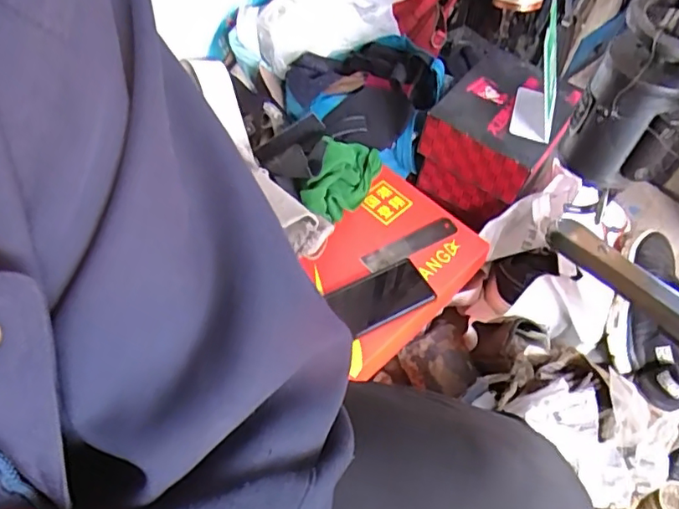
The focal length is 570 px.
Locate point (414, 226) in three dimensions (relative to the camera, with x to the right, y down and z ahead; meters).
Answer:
(0.106, -0.040, 0.810)

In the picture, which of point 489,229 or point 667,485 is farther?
point 489,229

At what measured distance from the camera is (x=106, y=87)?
0.559ft

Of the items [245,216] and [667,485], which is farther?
[667,485]

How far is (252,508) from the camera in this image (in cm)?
20.7

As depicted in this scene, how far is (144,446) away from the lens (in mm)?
202

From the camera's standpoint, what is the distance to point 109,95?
173mm

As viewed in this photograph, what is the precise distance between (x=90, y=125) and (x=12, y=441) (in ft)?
0.320

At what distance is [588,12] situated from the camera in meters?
1.054

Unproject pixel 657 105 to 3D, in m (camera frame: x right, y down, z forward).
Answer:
(0.175, -0.082, 0.313)

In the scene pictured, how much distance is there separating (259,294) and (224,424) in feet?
0.166

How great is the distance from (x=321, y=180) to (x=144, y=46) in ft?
1.933

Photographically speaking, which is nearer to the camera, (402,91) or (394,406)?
(394,406)

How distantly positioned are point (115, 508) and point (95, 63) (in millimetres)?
154

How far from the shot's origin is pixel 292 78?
2.745ft

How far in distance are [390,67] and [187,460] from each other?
31.14 inches

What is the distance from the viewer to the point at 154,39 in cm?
19.1

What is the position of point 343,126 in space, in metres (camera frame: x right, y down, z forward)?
(0.006, -0.194, 0.866)

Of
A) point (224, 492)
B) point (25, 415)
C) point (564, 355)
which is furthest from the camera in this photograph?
point (564, 355)

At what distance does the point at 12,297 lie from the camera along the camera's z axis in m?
0.153

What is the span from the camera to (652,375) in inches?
29.77

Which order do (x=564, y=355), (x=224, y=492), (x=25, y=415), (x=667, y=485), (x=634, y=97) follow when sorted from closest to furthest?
(x=25, y=415)
(x=224, y=492)
(x=634, y=97)
(x=667, y=485)
(x=564, y=355)
